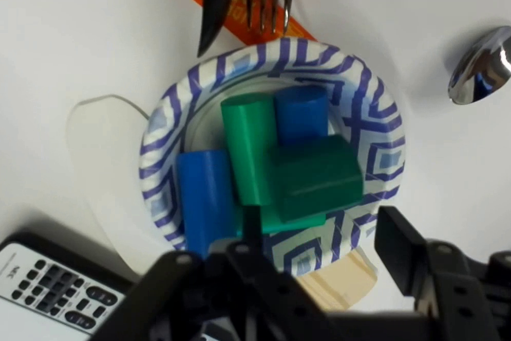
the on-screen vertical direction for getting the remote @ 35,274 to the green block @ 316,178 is up
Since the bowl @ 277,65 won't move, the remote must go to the right in the image to meet it.
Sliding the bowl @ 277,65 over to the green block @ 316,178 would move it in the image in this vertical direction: down.
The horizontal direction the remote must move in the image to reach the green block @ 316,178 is right.
